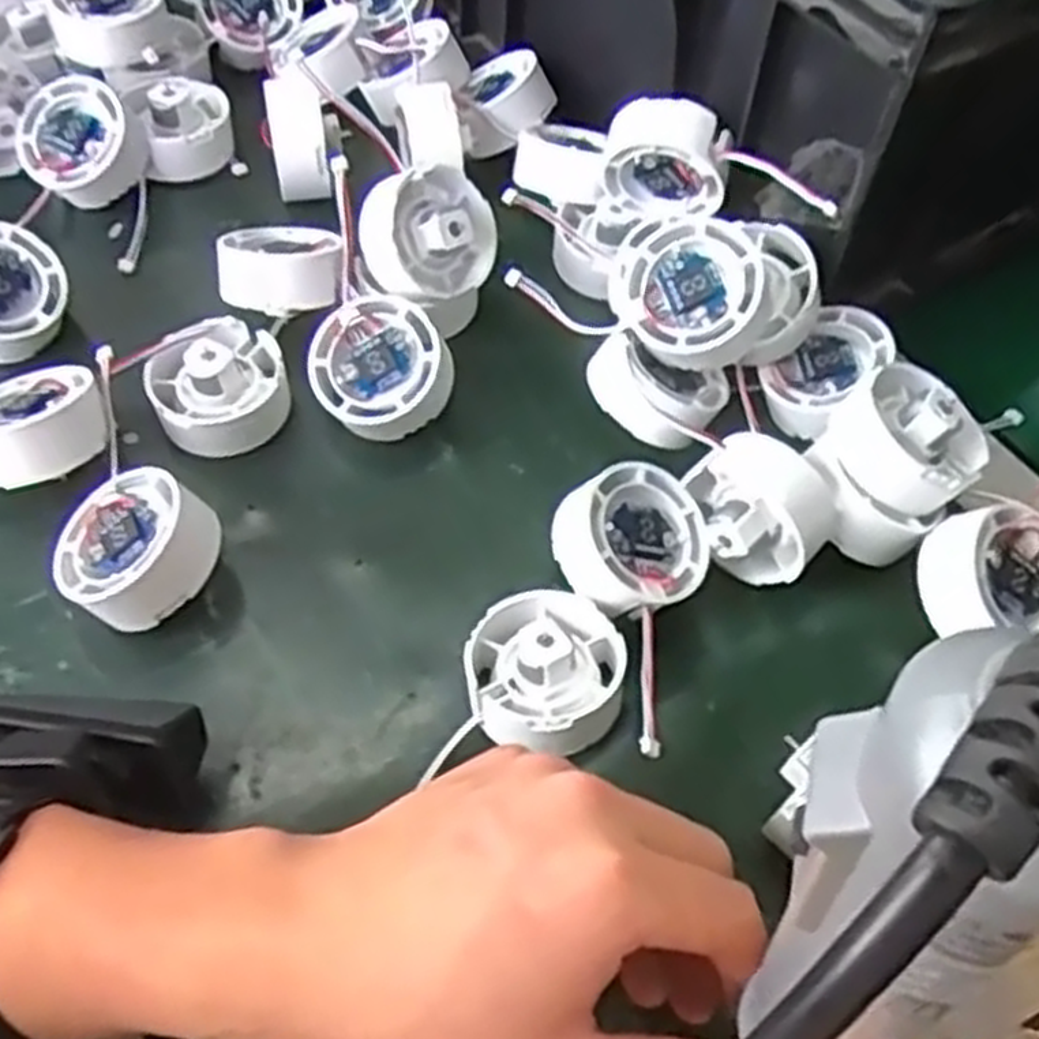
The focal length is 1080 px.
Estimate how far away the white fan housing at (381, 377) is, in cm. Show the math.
Edges: (306, 367), (454, 367)
Real size ≈ 6.1 cm
Size in the image = 454 - 306 = 148 px
Depth = focal length * real size / size in the image = 1080 * 6.1 / 148 = 44.5 cm
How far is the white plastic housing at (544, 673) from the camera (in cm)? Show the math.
Edges: (544, 589), (545, 752)
Real size ≈ 5.7 cm
Size in the image = sqrt((545 - 544)^2 + (752 - 589)^2) = 163 px
Depth = focal length * real size / size in the image = 1080 * 5.7 / 163 = 37.8 cm
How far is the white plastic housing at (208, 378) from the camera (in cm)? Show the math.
Edges: (143, 389), (291, 389)
Real size ≈ 6.1 cm
Size in the image = 291 - 143 = 148 px
Depth = focal length * real size / size in the image = 1080 * 6.1 / 148 = 44.5 cm
